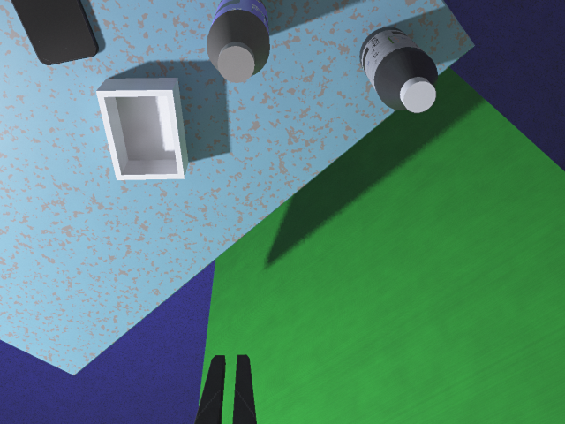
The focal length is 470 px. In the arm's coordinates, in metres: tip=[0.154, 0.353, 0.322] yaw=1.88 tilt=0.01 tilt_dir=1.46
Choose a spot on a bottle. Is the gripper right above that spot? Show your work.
Bottle: at (239, 39)
Spot straight below the gripper: (248, 60)
Gap right in the picture ≈ -0.008 m
Gap up in the picture ≈ 0.011 m
Picture right, in the arm's axes = (cos(yaw), sin(yaw)) = (cos(1.88), sin(1.88)) = (-0.304, 0.953)
Picture up, in the arm's axes = (-sin(yaw), cos(yaw)) = (-0.953, -0.304)
Move = gap right × picture right + gap up × picture up = -0.008 × (-0.304, 0.953) + 0.011 × (-0.953, -0.304) = (-0.008, -0.011) m
Target = tip + move = (0.154, 0.353) + (-0.008, -0.011) = (0.146, 0.342) m
Distance to move = √((-0.008)² + (-0.011)²) = 0.014 m
Lined up (within 0.02 m)? 0.014 < 0.02, so yes
